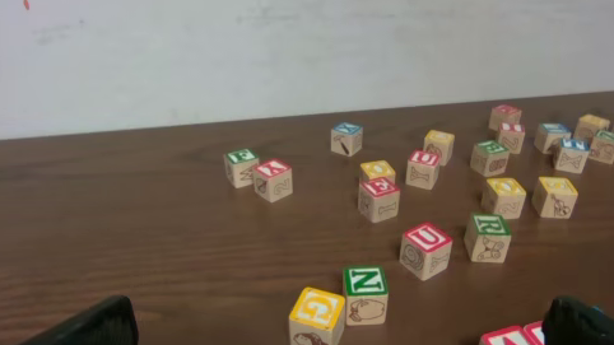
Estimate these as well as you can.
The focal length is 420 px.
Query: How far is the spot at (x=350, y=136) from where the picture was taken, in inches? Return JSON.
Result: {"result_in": 19.7}
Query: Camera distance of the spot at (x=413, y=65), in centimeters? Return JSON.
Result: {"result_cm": 62.5}
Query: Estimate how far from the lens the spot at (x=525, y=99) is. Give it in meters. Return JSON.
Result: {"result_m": 0.673}
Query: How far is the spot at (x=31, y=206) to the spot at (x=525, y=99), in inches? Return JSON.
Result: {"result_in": 27.9}
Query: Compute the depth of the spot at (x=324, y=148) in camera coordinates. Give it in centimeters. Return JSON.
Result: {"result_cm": 53.5}
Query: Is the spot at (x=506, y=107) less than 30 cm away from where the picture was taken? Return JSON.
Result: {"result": false}
